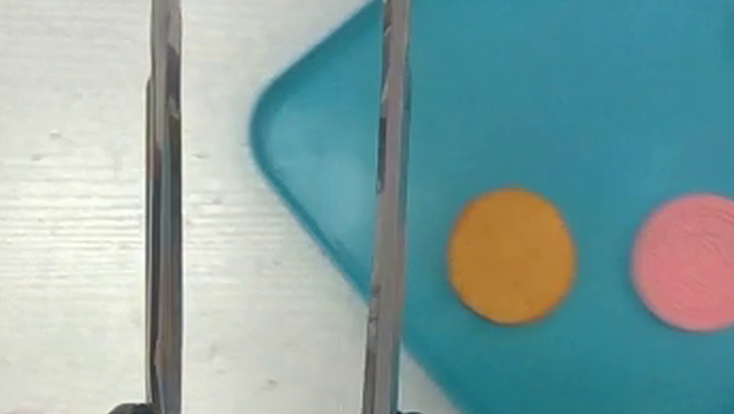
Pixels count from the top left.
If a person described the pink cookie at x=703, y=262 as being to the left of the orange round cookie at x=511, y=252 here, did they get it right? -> no
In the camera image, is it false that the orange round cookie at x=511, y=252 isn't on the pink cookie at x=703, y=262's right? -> no
